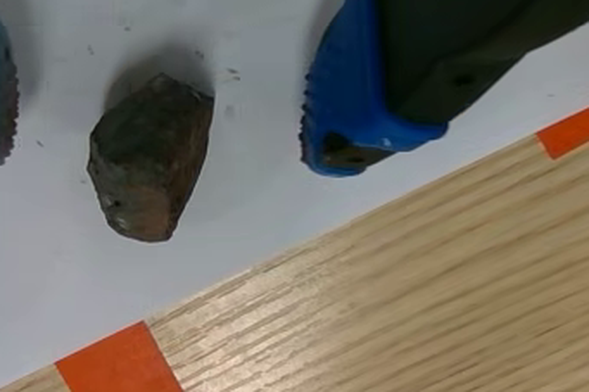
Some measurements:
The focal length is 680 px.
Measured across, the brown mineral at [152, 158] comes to 1.9 cm.
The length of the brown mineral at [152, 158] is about 2.7 cm.
